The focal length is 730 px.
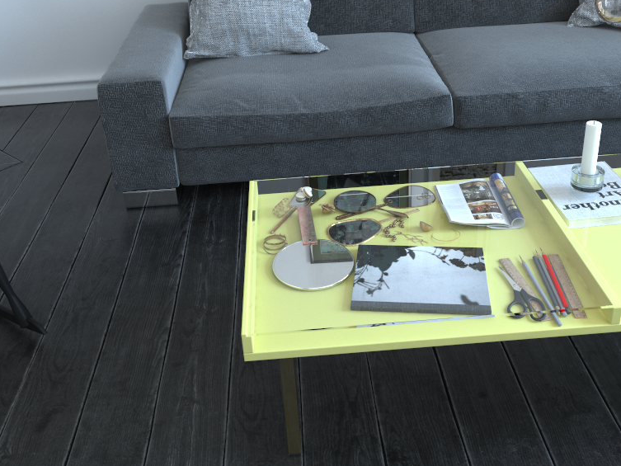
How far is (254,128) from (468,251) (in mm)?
9666

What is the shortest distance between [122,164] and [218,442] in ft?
3.76

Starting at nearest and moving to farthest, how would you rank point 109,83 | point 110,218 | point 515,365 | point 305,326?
point 515,365 < point 109,83 < point 110,218 < point 305,326

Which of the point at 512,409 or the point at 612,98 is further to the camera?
the point at 612,98

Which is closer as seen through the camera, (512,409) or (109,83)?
(512,409)

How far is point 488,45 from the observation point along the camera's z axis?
8.90 feet

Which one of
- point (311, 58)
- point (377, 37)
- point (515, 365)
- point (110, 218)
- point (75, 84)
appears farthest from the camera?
point (75, 84)

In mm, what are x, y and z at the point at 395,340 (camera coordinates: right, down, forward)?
(159, 199, 1389)

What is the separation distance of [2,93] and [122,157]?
1.40 meters

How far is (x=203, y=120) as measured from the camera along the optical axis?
7.80ft

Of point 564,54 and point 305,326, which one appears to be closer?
point 564,54

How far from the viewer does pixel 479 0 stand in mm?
2936

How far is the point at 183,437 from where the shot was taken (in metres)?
1.69

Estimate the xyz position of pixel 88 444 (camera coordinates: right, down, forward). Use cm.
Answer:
(-50, 47, 169)

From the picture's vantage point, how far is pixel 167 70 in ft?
7.95

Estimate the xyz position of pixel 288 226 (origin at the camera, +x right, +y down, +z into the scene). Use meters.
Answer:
(-0.37, -0.12, 12.20)

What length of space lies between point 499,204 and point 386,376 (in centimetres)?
1052

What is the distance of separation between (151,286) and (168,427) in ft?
1.86

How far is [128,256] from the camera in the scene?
2.33 meters

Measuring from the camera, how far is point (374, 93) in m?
2.42

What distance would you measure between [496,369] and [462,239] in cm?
1016

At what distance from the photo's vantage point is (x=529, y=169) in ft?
39.3

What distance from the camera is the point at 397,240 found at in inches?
471
